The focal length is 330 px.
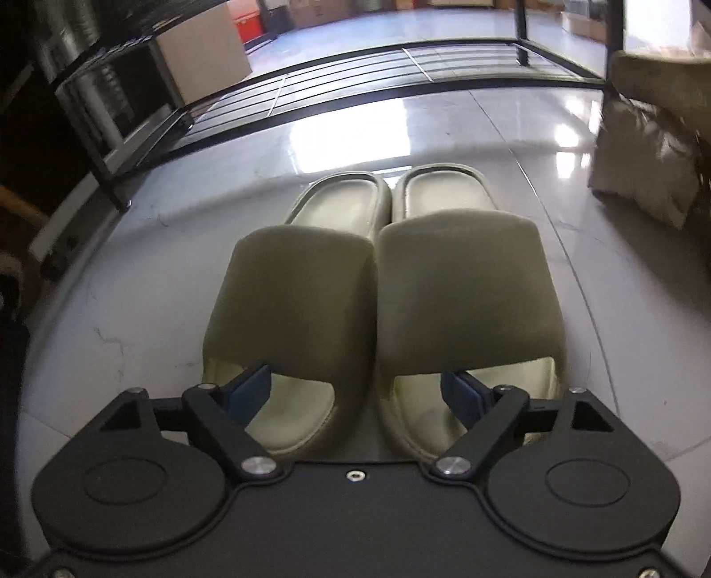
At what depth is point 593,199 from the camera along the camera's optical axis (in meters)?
0.225

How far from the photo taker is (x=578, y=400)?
7.5 centimetres

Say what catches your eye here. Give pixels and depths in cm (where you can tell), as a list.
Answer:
- beige crumpled bag [645,169]
- low black wire shoe rack [337,95]
- cardboard box [204,58]: 62.2 cm

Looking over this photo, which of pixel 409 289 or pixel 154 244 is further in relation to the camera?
pixel 154 244

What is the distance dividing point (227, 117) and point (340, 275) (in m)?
0.585

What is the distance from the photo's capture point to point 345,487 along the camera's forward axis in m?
0.052

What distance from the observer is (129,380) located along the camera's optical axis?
0.208 metres

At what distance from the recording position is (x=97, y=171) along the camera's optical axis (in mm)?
356

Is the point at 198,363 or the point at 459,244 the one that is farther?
the point at 198,363

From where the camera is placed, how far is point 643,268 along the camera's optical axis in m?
0.175

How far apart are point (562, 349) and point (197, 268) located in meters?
0.276

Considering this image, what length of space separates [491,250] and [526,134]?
27.1 centimetres

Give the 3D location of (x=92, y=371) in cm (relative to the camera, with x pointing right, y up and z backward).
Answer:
(-24.0, -6.8, -22.2)

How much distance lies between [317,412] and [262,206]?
0.230 metres

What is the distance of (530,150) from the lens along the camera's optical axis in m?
0.285

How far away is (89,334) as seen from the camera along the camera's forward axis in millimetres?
253

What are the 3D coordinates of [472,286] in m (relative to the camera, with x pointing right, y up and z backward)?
(0.045, 0.004, -0.127)

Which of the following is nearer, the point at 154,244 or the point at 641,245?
the point at 641,245
